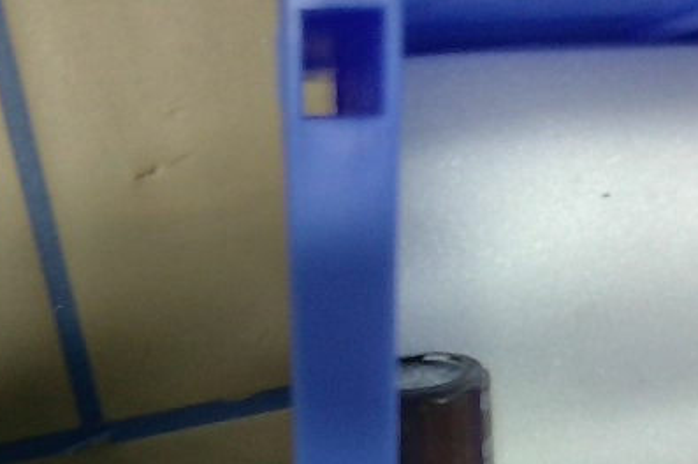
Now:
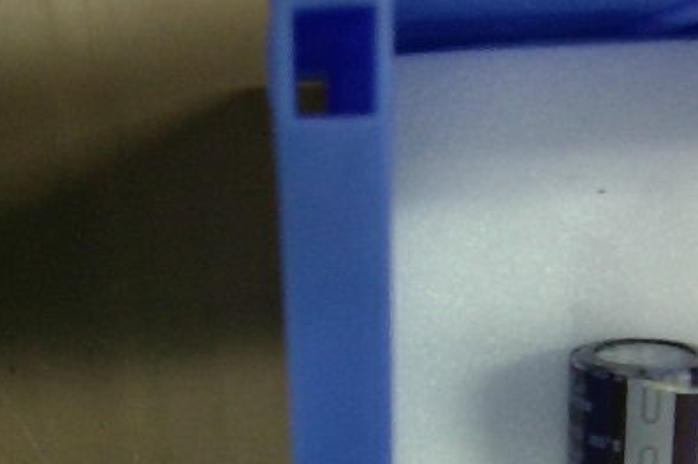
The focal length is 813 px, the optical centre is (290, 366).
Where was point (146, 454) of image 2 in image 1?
out of view
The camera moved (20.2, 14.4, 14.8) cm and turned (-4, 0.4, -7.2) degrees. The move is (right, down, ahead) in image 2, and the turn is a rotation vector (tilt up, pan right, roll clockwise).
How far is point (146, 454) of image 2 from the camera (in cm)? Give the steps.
In image 1: out of view, so can't triangulate
Depth by eye ≈ 26.2 cm
